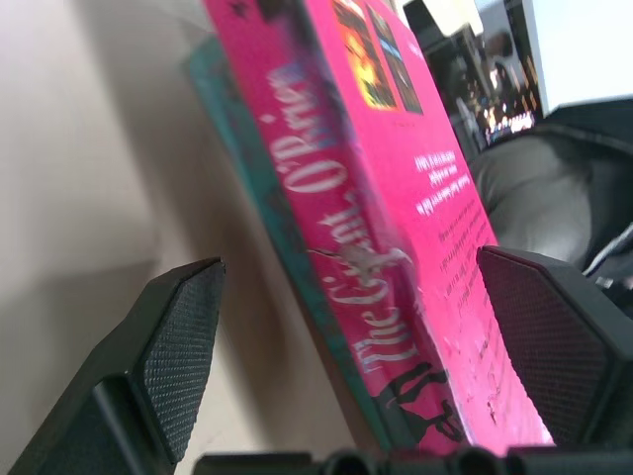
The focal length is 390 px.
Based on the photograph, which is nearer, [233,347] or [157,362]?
[157,362]

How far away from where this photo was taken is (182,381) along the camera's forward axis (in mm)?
76

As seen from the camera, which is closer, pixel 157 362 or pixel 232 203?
pixel 157 362

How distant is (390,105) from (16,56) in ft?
0.38

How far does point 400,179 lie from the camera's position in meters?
0.12

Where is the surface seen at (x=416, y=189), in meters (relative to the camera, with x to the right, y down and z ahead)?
(0.036, -0.018, 0.140)

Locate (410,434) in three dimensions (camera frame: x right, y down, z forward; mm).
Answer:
(28, 58, 115)

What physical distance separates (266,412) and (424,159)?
11.5cm

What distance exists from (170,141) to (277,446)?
0.357 ft

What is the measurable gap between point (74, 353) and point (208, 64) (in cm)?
11.0

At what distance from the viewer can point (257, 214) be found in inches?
6.26

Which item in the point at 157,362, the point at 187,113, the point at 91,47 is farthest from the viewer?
the point at 187,113

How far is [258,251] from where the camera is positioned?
153mm

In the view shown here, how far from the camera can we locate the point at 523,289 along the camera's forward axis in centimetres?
8.6

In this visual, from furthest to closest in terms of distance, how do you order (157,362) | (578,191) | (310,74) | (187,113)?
(578,191), (187,113), (310,74), (157,362)

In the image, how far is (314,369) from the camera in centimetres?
15.9

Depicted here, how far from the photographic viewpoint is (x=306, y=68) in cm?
9.5

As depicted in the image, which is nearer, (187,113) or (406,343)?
(406,343)

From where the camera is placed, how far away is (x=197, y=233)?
12.9cm

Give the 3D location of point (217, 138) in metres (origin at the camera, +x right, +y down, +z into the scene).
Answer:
(-0.039, -0.040, 0.153)

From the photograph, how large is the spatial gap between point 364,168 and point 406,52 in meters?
0.14

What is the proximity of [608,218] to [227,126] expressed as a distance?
0.91m

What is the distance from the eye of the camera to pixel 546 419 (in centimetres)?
7.8
